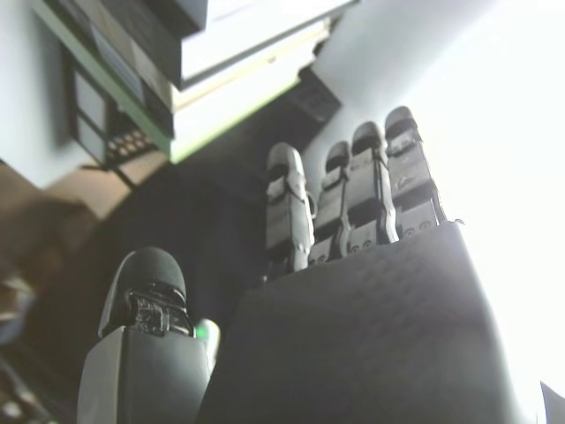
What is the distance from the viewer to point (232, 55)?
6.23 inches

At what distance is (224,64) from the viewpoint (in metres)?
0.156
